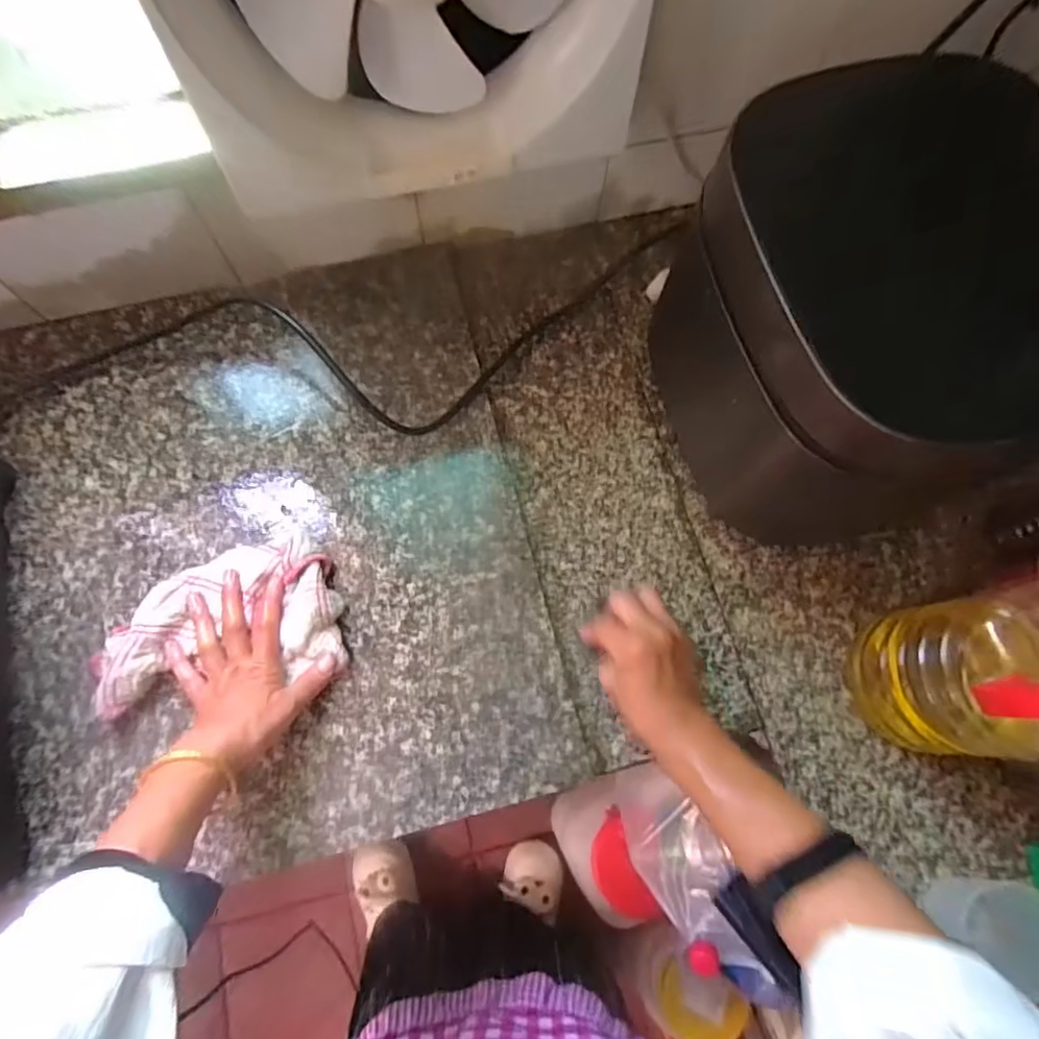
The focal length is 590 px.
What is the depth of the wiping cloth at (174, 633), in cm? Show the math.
Edges: (91, 662), (344, 602)
Physical size ≈ 22.3 cm
Size in pixels = √((344 - 91)² + (662 - 602)²) = 260 px
Depth = focal length · physical size / size in pixels = 590 · 22.3 / 260 = 50.6 cm
